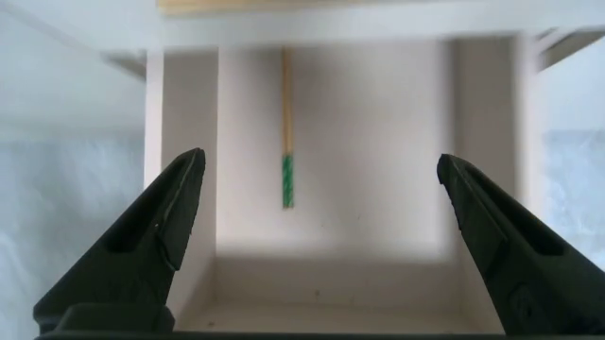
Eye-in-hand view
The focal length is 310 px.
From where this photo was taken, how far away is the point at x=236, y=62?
about 42.4 centimeters

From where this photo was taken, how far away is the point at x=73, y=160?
about 83.2 centimeters

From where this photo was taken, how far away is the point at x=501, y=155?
about 27.0 centimeters

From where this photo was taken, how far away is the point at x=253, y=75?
about 42.0 centimeters

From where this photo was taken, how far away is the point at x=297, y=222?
about 41.5 centimeters

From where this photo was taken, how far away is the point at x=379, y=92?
about 39.7 centimeters

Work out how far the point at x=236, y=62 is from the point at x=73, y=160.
about 68.0 centimeters

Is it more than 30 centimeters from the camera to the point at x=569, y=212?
yes

